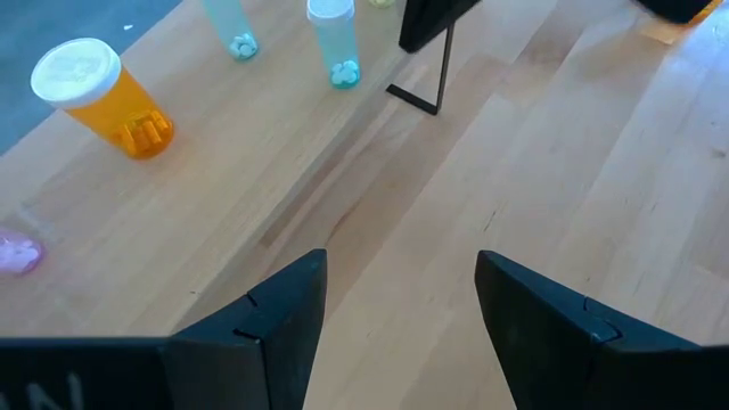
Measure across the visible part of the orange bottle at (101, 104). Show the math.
Physical size ~ 4.1 cm
Edges: (88, 126), (125, 69)
Size in the image = sqrt((125 - 88)**2 + (126 - 69)**2) = 68 px
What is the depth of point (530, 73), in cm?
43.6
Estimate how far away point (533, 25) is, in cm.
46.5
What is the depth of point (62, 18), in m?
1.793
